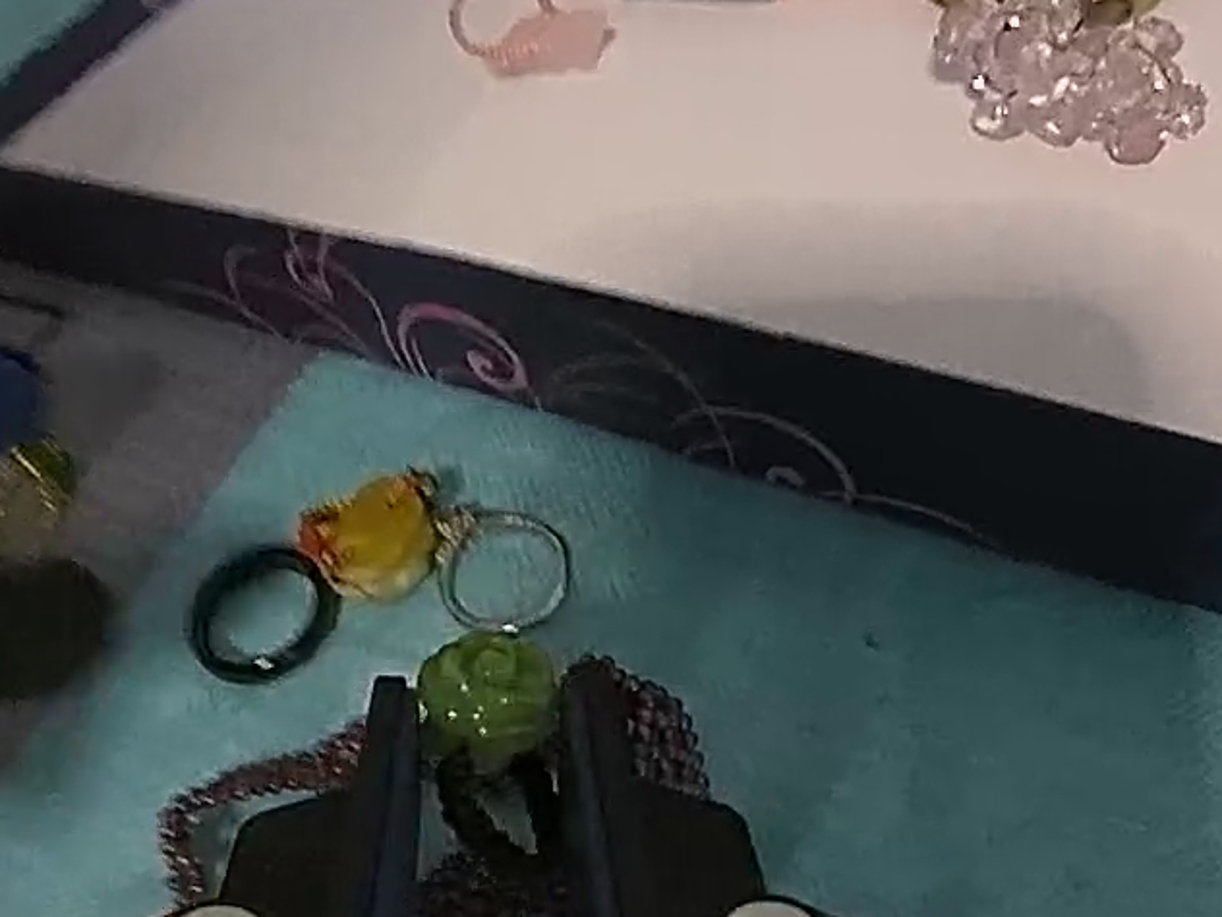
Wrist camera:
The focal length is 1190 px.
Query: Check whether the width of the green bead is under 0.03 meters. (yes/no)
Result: yes
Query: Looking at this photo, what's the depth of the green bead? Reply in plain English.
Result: The z-distance from the camera to the green bead is 0.120 meters.
